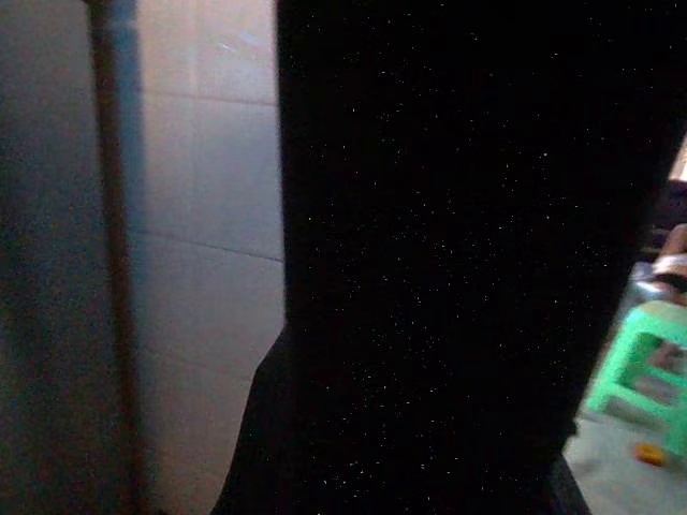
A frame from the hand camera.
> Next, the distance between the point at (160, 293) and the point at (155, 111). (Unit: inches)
11.8 in
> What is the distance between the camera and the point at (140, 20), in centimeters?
61.7 cm
